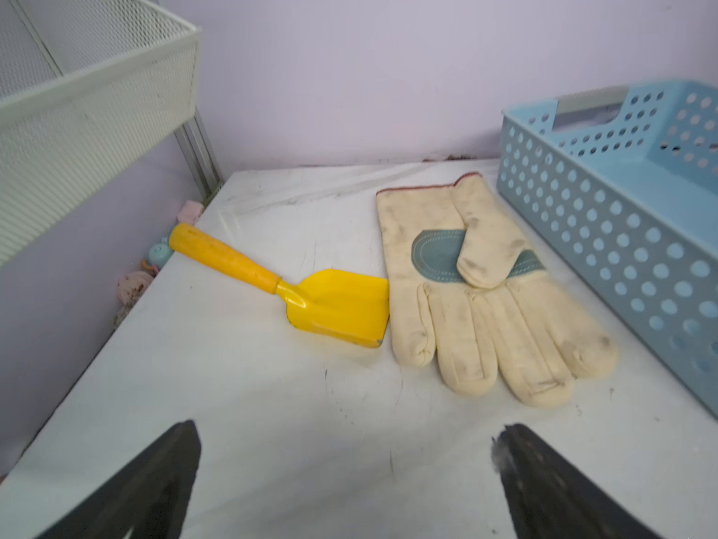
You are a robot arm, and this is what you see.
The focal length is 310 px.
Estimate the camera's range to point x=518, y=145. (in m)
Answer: Point x=518, y=145 sits about 0.311 m away.
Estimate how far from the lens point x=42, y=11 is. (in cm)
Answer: It's roughly 22.9 cm from the lens.
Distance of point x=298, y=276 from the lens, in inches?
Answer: Approximately 12.1 in.
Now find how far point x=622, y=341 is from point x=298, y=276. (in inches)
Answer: I get 10.4 in.
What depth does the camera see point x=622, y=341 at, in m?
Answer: The camera is 0.231 m from point x=622, y=341.
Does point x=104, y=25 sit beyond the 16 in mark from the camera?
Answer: no
